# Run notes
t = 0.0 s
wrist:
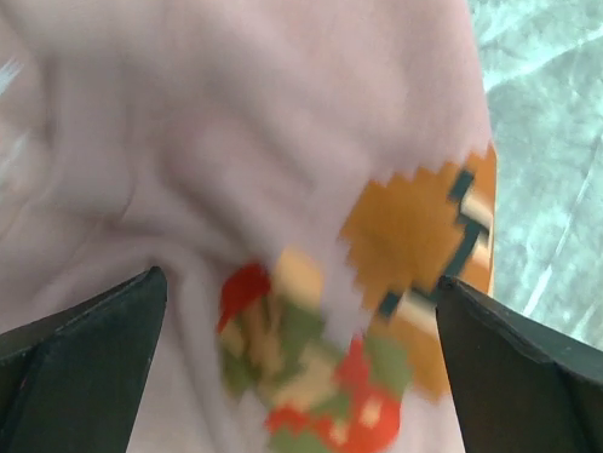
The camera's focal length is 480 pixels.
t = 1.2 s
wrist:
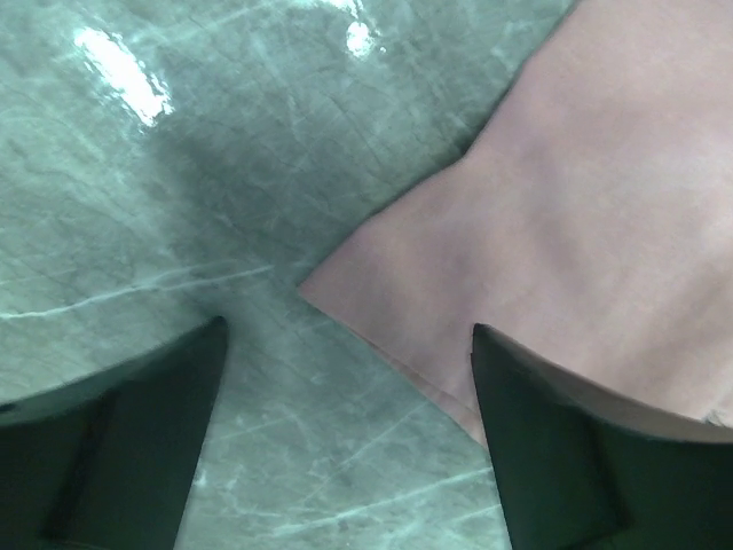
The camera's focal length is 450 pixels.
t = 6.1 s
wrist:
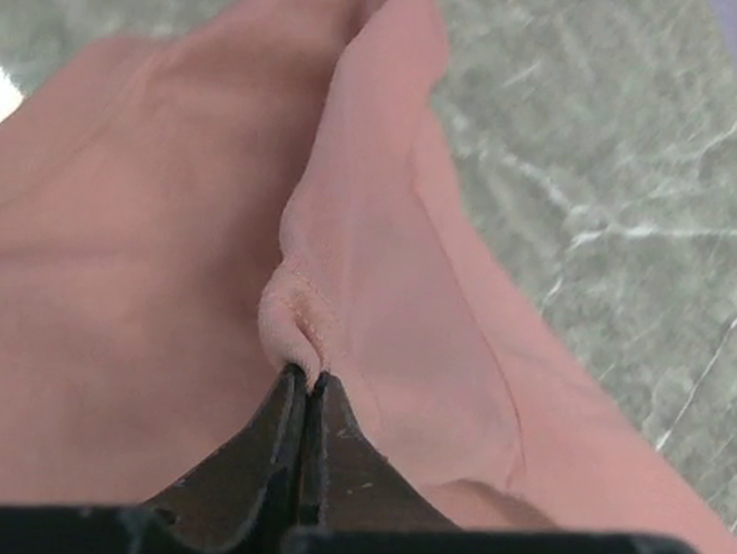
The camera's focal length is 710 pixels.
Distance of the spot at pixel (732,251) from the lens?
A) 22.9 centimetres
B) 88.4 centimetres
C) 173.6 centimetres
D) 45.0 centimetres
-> D)
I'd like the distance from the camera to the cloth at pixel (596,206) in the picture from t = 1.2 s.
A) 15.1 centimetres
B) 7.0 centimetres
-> A)
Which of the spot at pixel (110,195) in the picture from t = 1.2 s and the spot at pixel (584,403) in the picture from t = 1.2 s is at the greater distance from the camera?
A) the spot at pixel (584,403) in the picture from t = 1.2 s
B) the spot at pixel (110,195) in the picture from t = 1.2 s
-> B)
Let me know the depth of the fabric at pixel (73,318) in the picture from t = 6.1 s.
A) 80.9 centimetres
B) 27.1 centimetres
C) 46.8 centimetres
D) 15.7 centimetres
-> B)
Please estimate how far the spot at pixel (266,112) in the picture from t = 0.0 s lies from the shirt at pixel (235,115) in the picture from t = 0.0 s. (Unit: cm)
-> 1.2 centimetres.
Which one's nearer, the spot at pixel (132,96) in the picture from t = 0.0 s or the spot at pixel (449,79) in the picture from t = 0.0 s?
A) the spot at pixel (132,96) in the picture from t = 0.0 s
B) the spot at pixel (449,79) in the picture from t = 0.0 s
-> A)
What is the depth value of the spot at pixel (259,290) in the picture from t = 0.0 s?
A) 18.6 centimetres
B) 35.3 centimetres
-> A)
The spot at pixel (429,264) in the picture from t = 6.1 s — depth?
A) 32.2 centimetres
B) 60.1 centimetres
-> A)
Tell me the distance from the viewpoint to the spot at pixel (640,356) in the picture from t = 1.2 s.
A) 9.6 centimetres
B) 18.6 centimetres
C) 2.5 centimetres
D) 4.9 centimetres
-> B)
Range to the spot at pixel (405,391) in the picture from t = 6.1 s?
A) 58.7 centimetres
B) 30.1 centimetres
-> B)
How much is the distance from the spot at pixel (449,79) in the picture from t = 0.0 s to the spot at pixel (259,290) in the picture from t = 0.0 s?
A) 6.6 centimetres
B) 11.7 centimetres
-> B)
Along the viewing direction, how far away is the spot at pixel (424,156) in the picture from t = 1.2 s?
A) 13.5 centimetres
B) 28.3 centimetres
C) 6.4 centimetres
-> A)
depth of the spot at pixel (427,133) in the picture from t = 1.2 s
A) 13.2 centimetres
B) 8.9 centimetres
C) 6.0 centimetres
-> A)
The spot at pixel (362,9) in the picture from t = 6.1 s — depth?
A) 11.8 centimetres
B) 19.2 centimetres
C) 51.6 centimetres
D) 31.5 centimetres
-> D)
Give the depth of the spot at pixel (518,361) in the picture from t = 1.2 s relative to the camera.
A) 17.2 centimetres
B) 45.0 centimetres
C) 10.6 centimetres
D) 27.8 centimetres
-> C)
